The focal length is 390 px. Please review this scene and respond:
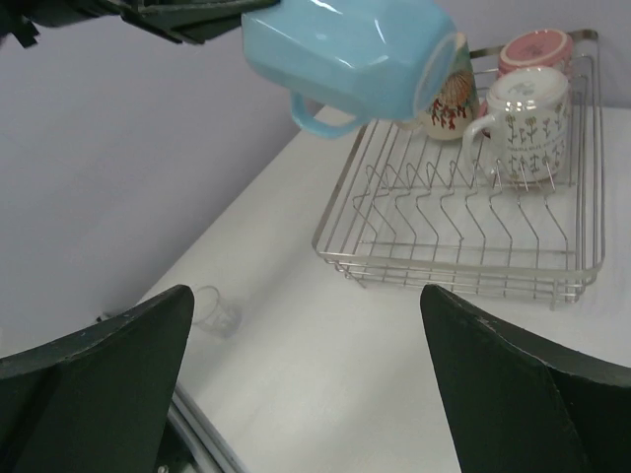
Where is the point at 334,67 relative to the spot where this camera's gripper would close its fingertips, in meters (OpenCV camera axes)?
(0.014, -0.110, 0.052)

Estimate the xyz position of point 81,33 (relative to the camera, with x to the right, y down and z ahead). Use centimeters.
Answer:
(-37.1, -32.8, 60.5)

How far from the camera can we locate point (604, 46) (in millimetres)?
520

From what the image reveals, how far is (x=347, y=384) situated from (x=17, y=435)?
1.470 ft

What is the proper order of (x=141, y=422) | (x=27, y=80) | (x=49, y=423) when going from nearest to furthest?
1. (x=49, y=423)
2. (x=141, y=422)
3. (x=27, y=80)

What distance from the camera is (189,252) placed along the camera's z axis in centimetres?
78.3

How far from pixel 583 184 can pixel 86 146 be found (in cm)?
76.9

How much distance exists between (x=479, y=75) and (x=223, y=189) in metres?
0.56

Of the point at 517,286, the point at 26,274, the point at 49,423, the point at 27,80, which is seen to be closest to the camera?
the point at 49,423

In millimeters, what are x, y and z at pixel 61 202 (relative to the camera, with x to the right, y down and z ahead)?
(-440, -65, 663)

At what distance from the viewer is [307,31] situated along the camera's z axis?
0.20 meters

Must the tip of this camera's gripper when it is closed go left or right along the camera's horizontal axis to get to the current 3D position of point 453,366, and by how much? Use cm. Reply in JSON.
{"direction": "right", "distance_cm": 4.6}

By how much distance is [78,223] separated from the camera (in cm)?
69.2

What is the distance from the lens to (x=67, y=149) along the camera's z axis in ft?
2.11

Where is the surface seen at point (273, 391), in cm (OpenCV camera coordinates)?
(-5.6, 20.2, 51.3)

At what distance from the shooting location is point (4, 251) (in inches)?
24.80

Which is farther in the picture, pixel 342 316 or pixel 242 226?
pixel 242 226

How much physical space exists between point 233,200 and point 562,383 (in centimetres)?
87.3

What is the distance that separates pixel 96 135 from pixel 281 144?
1.353 ft

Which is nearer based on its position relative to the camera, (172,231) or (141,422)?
(141,422)

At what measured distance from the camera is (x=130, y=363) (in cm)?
9.9

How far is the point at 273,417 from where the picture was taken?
0.49 meters

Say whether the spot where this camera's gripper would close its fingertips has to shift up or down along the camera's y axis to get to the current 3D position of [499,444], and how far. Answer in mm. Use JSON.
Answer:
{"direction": "down", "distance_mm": 27}

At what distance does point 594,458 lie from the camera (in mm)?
62

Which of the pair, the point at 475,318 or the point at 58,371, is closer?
the point at 58,371

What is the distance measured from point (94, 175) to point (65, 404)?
719 millimetres

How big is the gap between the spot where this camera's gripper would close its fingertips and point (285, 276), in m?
0.49
